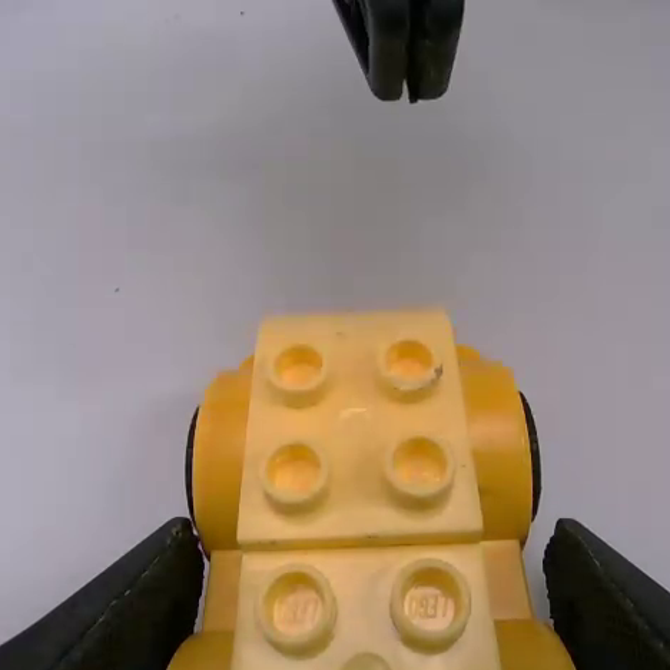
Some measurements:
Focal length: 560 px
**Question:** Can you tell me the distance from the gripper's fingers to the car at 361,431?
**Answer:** 1.0 inches

